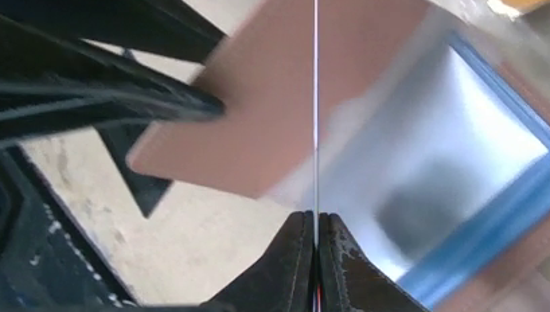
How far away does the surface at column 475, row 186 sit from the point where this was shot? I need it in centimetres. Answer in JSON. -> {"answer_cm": 19.7}
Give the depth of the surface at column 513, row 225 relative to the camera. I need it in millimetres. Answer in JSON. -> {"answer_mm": 187}
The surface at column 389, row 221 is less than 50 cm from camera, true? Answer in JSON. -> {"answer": true}
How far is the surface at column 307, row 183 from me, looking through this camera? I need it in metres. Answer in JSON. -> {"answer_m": 0.244}
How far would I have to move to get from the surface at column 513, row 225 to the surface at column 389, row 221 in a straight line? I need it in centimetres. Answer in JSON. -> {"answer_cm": 4.7}
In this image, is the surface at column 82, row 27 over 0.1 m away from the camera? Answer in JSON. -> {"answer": true}
